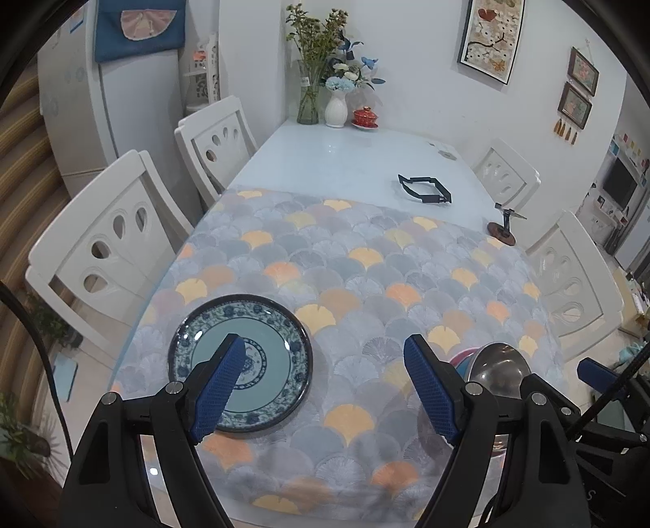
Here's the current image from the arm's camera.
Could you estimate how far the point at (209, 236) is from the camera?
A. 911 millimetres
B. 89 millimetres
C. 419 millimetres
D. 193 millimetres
C
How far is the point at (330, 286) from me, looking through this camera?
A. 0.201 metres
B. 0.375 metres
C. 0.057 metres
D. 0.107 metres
B
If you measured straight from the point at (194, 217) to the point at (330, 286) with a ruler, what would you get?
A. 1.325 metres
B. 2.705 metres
A
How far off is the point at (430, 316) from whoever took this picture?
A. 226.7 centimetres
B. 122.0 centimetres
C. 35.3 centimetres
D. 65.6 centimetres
C
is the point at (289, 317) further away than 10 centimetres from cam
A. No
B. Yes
B
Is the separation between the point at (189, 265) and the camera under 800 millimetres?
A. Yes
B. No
A
